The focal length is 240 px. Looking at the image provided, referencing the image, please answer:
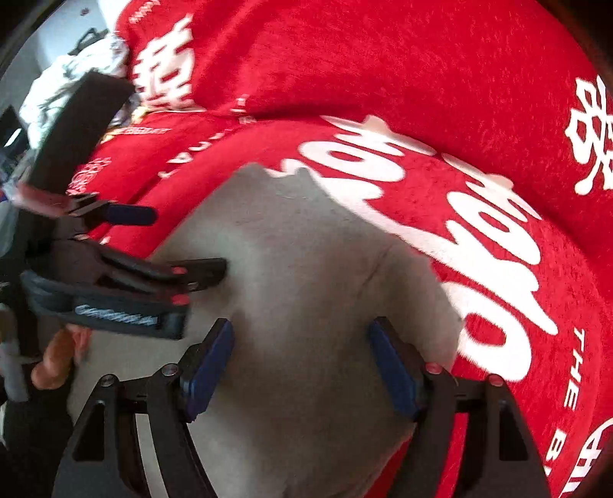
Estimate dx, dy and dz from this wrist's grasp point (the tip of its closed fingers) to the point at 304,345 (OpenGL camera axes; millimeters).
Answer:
(0, -6, 14)

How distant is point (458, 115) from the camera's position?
0.202m

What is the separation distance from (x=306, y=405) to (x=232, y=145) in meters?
0.364

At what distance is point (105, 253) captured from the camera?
7.7cm

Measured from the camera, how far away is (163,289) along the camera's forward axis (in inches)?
3.95

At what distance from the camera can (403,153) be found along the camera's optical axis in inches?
11.31

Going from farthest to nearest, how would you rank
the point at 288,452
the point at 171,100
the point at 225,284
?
1. the point at 171,100
2. the point at 225,284
3. the point at 288,452

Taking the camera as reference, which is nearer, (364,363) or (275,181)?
(364,363)

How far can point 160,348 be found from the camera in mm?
119

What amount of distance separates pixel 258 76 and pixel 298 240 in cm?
34.8

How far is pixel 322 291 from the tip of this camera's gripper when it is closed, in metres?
0.022

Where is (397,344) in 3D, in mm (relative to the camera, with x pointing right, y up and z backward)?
(40, -34, -89)

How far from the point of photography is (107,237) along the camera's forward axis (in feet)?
0.838

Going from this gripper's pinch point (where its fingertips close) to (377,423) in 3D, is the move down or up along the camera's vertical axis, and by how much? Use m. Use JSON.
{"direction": "down", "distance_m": 0.040}

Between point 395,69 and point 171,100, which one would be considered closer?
point 395,69

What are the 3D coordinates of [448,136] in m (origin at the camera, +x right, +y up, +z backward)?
(0.189, 0.163, -0.234)

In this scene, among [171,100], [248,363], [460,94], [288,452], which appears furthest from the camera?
[171,100]

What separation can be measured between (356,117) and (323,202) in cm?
22.6

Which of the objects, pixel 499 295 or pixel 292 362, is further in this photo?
pixel 499 295

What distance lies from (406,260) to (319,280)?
2.12 inches

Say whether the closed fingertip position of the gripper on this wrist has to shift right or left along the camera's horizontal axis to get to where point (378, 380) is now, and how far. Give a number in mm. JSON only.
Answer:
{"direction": "right", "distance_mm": 36}

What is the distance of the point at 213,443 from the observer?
8.8 cm

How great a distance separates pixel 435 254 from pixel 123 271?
219 mm

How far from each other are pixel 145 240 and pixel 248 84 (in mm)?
322

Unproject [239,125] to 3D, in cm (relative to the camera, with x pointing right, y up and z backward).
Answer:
(-12.4, 26.8, -39.8)

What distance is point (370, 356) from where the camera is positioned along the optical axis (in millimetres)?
108

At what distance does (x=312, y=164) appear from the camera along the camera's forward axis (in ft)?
0.889
